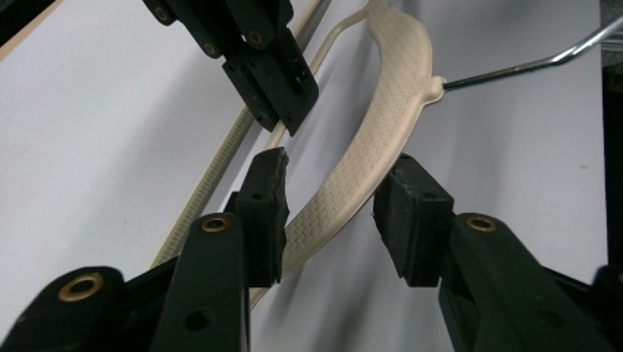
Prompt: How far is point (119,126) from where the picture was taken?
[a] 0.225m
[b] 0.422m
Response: a

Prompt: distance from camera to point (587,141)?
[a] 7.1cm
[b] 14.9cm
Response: b

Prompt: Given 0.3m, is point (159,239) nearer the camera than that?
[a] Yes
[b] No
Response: a

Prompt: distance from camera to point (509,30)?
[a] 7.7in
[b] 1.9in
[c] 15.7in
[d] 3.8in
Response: a

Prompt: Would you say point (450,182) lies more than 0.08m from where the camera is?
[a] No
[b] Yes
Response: b

